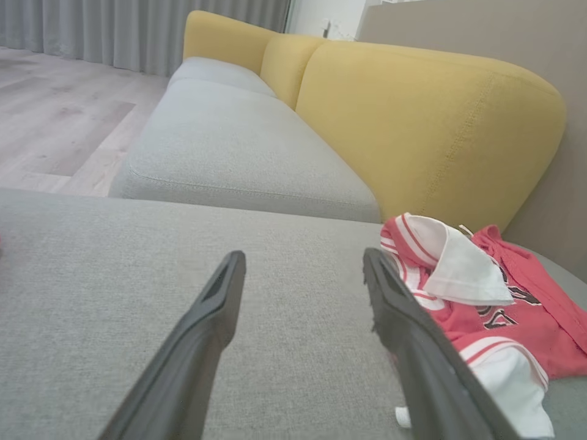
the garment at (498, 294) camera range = 307 mm.
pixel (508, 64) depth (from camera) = 588 mm.
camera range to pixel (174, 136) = 647 mm.
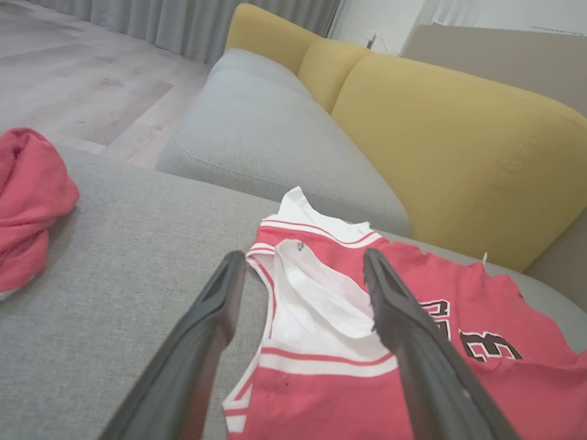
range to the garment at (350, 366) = 195 mm.
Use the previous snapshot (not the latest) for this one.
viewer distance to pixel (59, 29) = 2805 mm.
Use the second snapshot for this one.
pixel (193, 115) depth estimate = 698 mm.
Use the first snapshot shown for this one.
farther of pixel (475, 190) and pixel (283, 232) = Pixel (475, 190).
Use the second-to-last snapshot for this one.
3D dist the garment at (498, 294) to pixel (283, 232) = 252 mm.
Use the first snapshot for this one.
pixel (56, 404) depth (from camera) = 160 mm.
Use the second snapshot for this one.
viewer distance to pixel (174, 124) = 1524 mm.
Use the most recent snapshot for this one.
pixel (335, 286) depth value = 257 mm.
